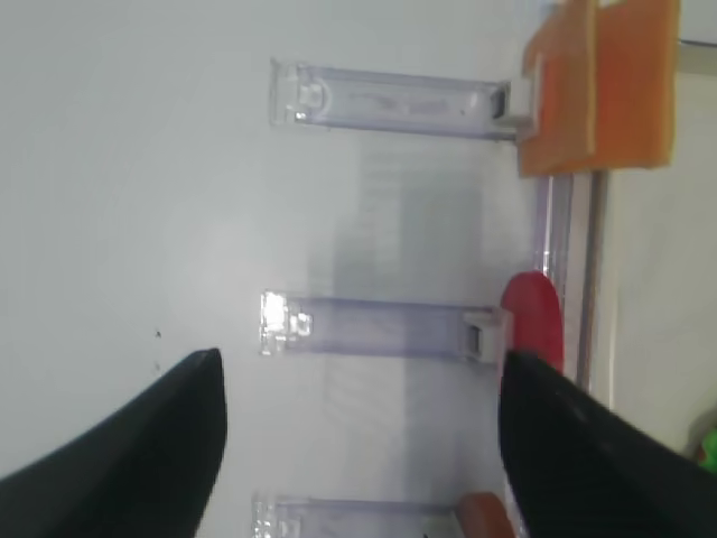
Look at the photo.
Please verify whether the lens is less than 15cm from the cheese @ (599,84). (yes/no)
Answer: no
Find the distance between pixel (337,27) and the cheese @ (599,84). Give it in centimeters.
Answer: roughly 15.8cm
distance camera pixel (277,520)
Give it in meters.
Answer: 0.344m.
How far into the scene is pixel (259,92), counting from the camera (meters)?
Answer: Close to 0.332m.
